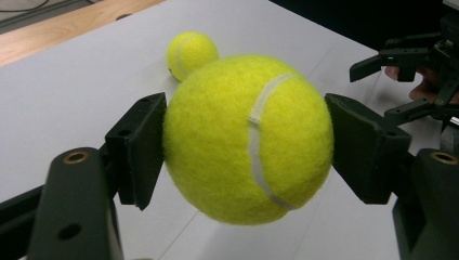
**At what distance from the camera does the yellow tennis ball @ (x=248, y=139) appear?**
77 millimeters

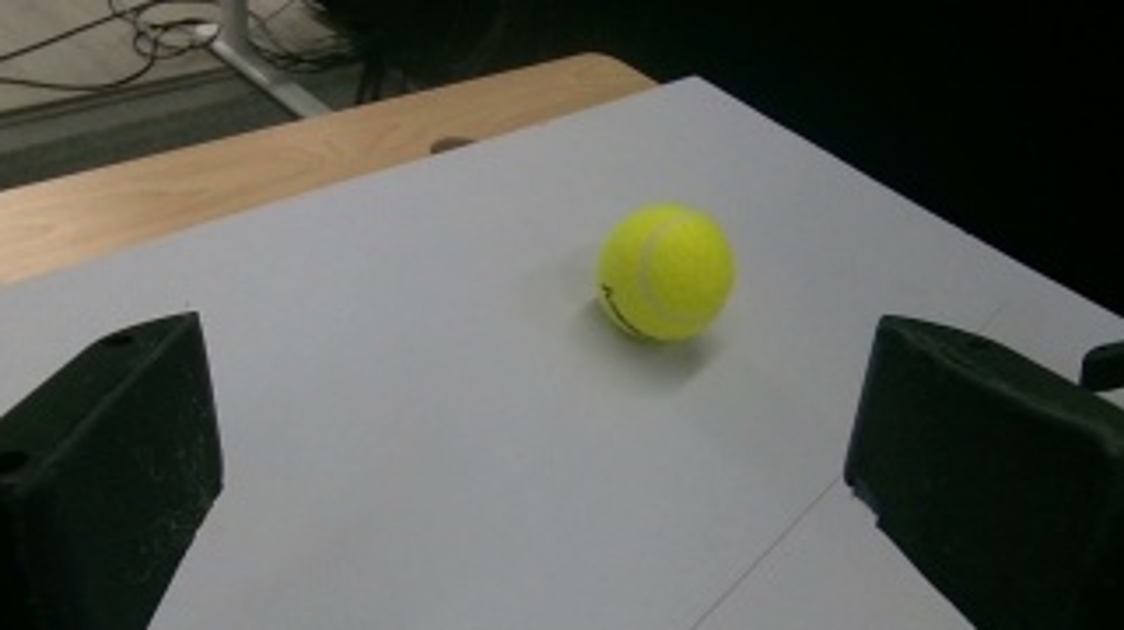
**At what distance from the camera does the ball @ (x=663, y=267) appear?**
346 millimeters

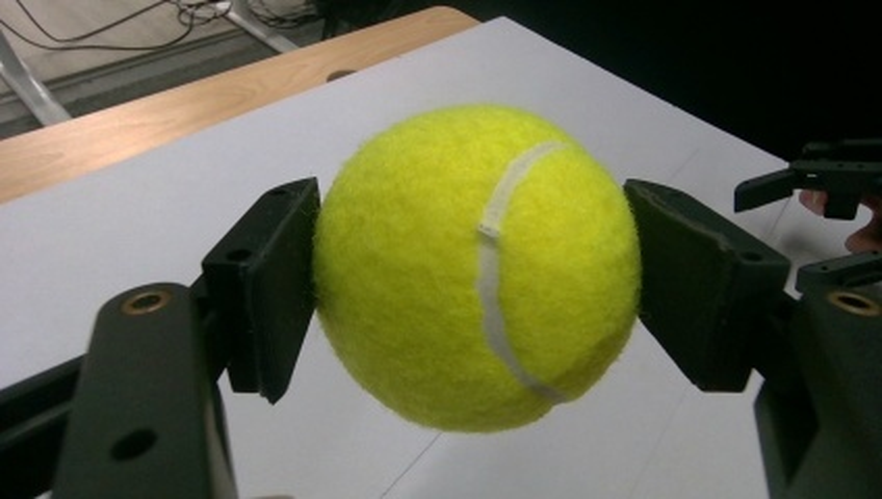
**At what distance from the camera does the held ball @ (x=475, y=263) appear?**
76 millimeters

